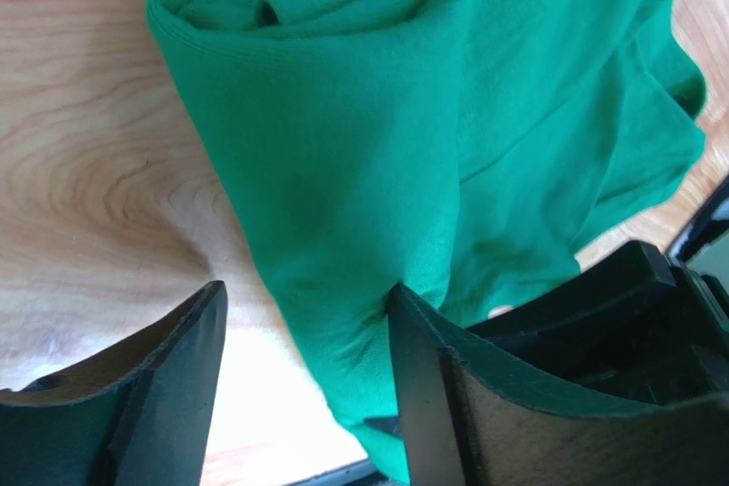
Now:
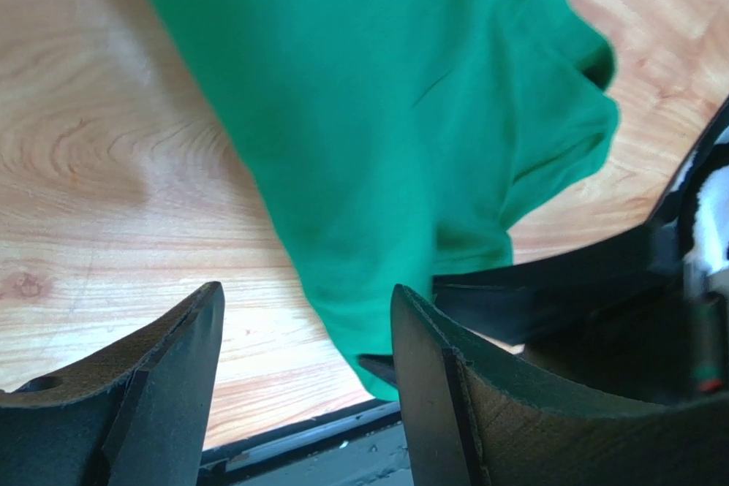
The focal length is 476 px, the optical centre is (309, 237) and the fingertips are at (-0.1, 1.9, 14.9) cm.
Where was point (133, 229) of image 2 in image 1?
[176, 282]
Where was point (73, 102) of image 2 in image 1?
[143, 140]
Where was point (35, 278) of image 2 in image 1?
[60, 334]
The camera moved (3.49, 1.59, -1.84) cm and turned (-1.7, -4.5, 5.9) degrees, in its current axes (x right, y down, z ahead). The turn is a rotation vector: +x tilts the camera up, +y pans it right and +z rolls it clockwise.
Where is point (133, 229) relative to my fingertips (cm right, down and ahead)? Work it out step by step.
In image 1: (176, 282)
Lens distortion: small
Without the rotation = (176, 282) rotated by (1.7, 4.5, -5.9) degrees = (220, 278)
Disparity in x = 220 - 133 = 87 px
Pixels from centre = 220 - 309 = -89 px
Depth = (focal length * move right - pixels from centre * move ahead) / disparity = (476 * 3.49 - (-89) * (-1.84)) / 87 = (1661.24 - 163.76) / 87 = 1497.48 / 87 = 17.2 cm
Right of the camera = (x - centre x) * depth / focal length = (133 - 309) * 17.2 / 476 = -6.4 cm
Down from the camera = (y - centre y) * depth / focal length = (229 - 237) * 17.2 / 476 = -0.3 cm
From the fingertips = (right, down, depth) - fingertips = (-6.4, -0.3, 17.2) - (-0.1, 1.9, 14.9) = (-6.3, -2.2, 2.3) cm
Would closing now pinch that exact spot? no
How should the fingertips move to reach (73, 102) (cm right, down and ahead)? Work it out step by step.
In image 1: (143, 140)
Lens distortion: small
Without the rotation = (143, 140) rotated by (1.7, 4.5, -5.9) degrees = (173, 143)
Disparity in x = 173 - 73 = 100 px
Pixels from centre = 173 - 309 = -136 px
Depth = (focal length * move right - pixels from centre * move ahead) / disparity = (476 * 3.49 - (-136) * (-1.84)) / 100 = (1661.24 - 250.24) / 100 = 1411 / 100 = 14.1 cm
Right of the camera = (x - centre x) * depth / focal length = (73 - 309) * 14.1 / 476 = -7.0 cm
Down from the camera = (y - centre y) * depth / focal length = (102 - 237) * 14.1 / 476 = -4.0 cm
From the fingertips = (right, down, depth) - fingertips = (-7.0, -4.0, 14.1) - (-0.1, 1.9, 14.9) = (-6.9, -5.9, -0.8) cm
Would closing now pinch that exact spot? no
